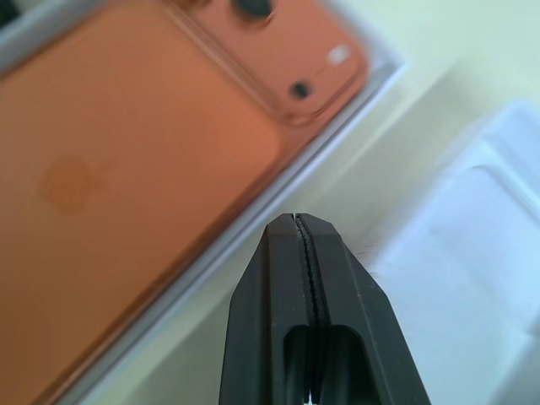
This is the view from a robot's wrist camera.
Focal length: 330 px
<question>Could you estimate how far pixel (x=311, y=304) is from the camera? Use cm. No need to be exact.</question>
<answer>It's 6 centimetres away.</answer>
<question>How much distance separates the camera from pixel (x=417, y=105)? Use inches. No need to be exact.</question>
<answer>The camera is 5 inches from pixel (x=417, y=105).</answer>
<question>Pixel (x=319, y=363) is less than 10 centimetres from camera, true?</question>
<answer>Yes.</answer>
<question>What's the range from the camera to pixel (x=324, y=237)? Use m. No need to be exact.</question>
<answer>Somewhere near 0.08 metres.</answer>
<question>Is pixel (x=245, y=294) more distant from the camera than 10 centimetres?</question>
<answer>No.</answer>
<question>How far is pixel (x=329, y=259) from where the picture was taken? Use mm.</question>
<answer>Around 70 millimetres.</answer>
